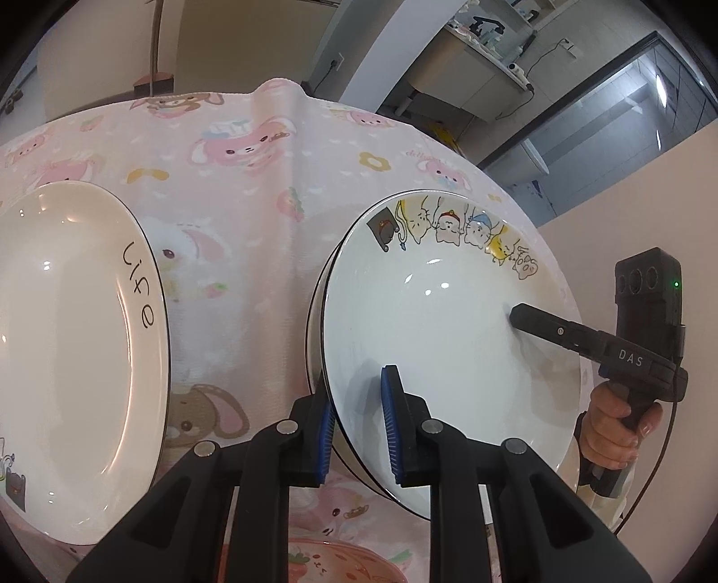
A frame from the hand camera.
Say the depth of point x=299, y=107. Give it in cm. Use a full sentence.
Seen from the camera, point x=299, y=107 lies at a depth of 20.4 centimeters.
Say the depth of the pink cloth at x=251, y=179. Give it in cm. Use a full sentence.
Seen from the camera, the pink cloth at x=251, y=179 lies at a depth of 17.0 centimeters.
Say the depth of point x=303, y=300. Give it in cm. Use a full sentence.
Seen from the camera, point x=303, y=300 lies at a depth of 15.6 centimeters.
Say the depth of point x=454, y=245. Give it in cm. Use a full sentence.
Seen from the camera, point x=454, y=245 lies at a depth of 18.6 centimeters.
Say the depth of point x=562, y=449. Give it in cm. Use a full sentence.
Seen from the camera, point x=562, y=449 lies at a depth of 13.8 centimeters.
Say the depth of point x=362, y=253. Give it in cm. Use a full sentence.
Seen from the camera, point x=362, y=253 lies at a depth of 14.0 centimeters.
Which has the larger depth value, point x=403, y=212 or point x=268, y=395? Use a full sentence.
Ranking point x=403, y=212 and point x=268, y=395 by depth, the farther comes out as point x=403, y=212.
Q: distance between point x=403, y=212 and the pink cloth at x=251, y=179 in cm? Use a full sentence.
The Euclidean distance from point x=403, y=212 to the pink cloth at x=251, y=179 measures 10.8 centimeters.
